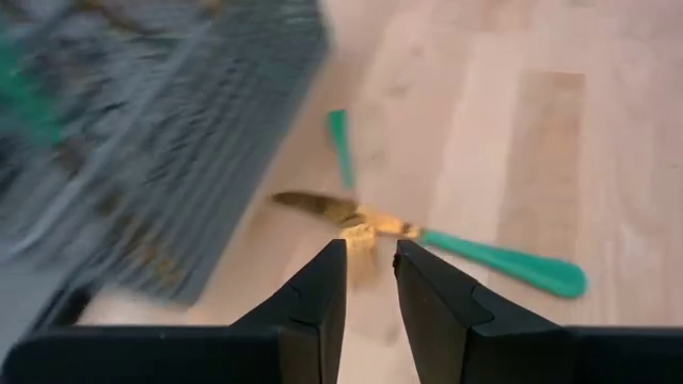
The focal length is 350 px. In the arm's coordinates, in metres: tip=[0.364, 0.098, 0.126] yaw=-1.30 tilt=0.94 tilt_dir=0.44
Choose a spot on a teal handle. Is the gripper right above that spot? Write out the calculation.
Teal handle: at (553, 275)
Where the gripper would land: (409, 334)
Gap right in the picture ~ 0.090 m
Gap up in the picture ~ 0.028 m
Picture right, in the arm's axes = (cos(yaw), sin(yaw)) = (cos(-1.30), sin(-1.30)) = (0.267, -0.964)
Picture up, in the arm's axes = (-sin(yaw), cos(yaw)) = (0.964, 0.267)
Move = gap right * picture right + gap up * picture up = 0.090 * (0.267, -0.964) + 0.028 * (0.964, 0.267) = (0.051, -0.079) m
Goal = tip + move = (0.364, 0.098) + (0.051, -0.079) = (0.415, 0.019) m
Distance to move = sqrt(0.051**2 + (-0.079)**2) = 0.094 m
Lined up (within 0.02 m)? 0.094 >= 0.02, so no
